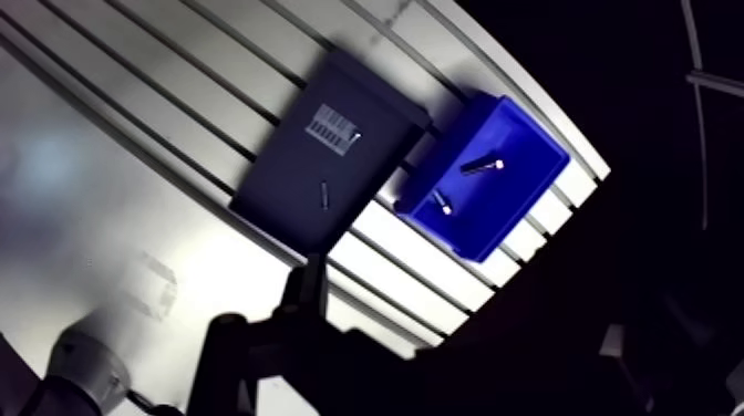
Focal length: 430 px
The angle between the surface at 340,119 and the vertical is 88 degrees.
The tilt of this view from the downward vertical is 22 degrees.
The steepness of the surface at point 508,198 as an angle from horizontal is 85 degrees.
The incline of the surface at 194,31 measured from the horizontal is 0 degrees.
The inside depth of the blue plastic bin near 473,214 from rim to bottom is 0.073 m.
